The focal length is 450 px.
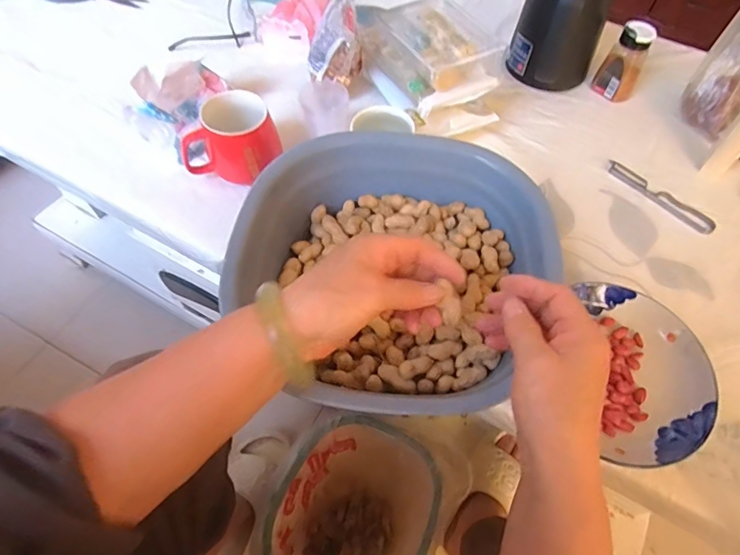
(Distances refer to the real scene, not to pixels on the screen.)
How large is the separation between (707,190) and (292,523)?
752 millimetres

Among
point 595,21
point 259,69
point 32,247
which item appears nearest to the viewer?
point 595,21

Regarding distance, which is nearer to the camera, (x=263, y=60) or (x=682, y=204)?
(x=682, y=204)

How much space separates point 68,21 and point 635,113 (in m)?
0.969

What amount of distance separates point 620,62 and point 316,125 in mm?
474

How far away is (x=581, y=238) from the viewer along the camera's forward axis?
56.3 centimetres

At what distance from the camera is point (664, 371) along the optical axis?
45.1cm

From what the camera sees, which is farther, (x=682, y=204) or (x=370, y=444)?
(x=370, y=444)

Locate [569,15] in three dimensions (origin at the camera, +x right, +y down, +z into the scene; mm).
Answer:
(268, -352, 595)

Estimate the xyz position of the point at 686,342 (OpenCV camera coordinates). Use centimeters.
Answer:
(32.8, 6.8, 45.1)

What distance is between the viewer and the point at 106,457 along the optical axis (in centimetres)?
25.6

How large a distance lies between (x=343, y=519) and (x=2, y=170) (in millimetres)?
1231

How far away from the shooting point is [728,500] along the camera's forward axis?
40.3 cm

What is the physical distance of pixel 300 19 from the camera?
0.740m

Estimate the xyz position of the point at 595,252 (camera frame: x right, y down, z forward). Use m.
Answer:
(0.283, -0.031, 0.551)

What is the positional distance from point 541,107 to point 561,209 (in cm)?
21.6

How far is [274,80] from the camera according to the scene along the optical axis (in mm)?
723

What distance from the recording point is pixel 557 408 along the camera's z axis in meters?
0.253

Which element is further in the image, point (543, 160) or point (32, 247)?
point (32, 247)

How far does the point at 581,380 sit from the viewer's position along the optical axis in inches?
10.22

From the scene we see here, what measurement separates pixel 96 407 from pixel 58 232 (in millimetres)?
969

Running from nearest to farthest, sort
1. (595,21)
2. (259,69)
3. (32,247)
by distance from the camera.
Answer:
(595,21) < (259,69) < (32,247)

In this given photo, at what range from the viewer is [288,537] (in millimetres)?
642
